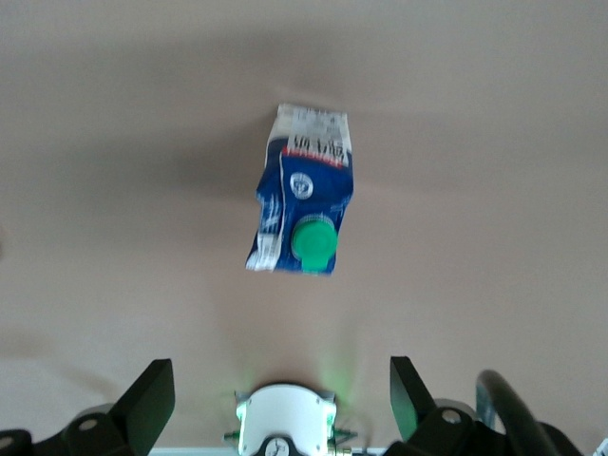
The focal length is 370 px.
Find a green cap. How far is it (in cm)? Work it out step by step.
Location: (315, 237)
Edges: (292, 246), (336, 246)
Span in the image = 336 - 292 = 44 px
True span ≈ 3.1 cm
Depth = focal length * true span / span in the image = 370 * 3.1 / 44 = 26.1 cm
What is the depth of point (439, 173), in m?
0.439
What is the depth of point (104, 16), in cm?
35.9
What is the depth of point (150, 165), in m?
0.444
